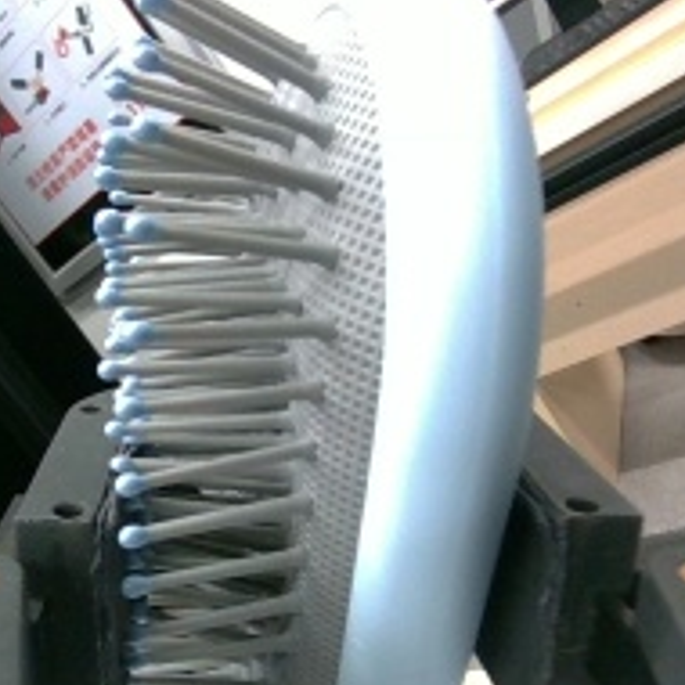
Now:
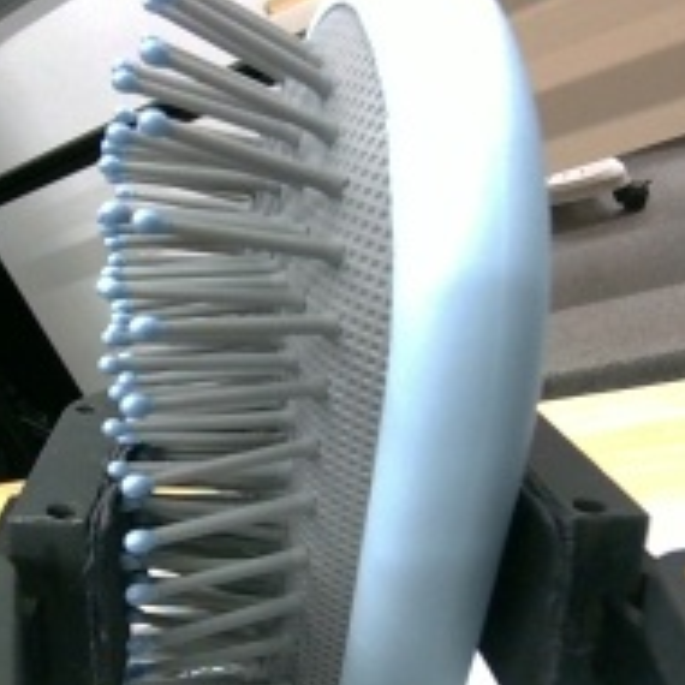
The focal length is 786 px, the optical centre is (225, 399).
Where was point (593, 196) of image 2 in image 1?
out of view
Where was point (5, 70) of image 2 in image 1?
hidden
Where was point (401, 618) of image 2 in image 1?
moved
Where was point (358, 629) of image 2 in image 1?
moved
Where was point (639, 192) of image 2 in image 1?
out of view
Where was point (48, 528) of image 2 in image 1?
on the gripper
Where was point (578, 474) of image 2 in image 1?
on the gripper
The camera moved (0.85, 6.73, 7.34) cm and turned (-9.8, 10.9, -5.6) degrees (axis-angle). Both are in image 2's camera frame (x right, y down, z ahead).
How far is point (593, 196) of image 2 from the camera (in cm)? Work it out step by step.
Same point in image 1: out of view, so can't triangulate
Depth by eye ≈ 166.2 cm
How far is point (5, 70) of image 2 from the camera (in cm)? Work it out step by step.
Same point in image 1: hidden, so can't triangulate
Depth by eye ≈ 141.4 cm
